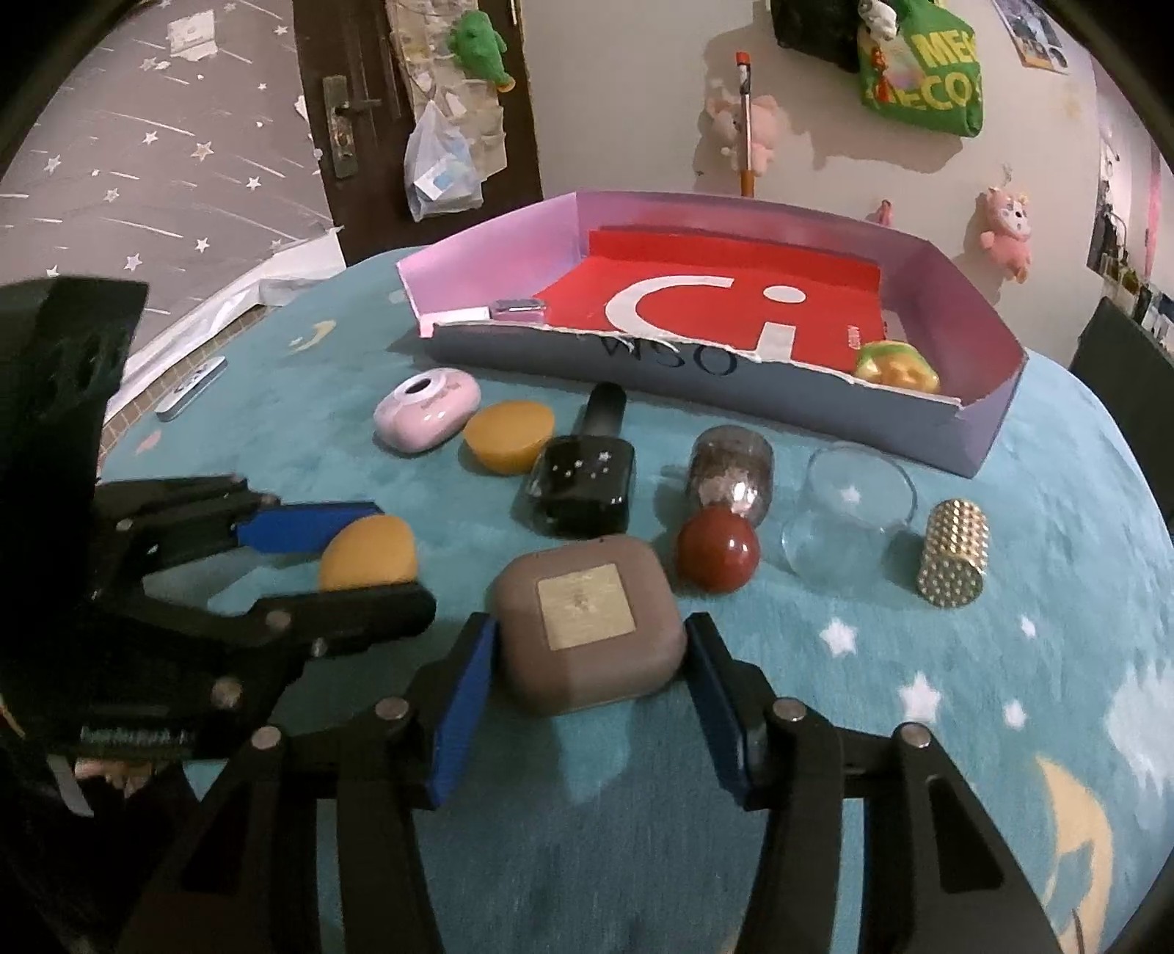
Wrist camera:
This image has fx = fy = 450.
Grasp planning: width of the brown square case at column 587, row 623?
A: 4.7 centimeters
B: 9.9 centimeters
A
Report the depth value at the brown square case at column 587, row 623.
A: 11.1 centimeters
B: 19.0 centimeters
A
